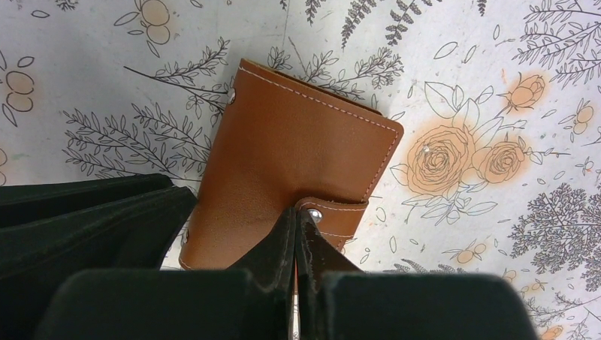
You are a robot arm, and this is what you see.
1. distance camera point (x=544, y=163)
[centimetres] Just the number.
19
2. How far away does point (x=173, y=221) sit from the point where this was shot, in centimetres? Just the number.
14
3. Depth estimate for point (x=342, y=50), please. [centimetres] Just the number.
15
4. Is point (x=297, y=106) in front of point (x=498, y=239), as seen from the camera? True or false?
true
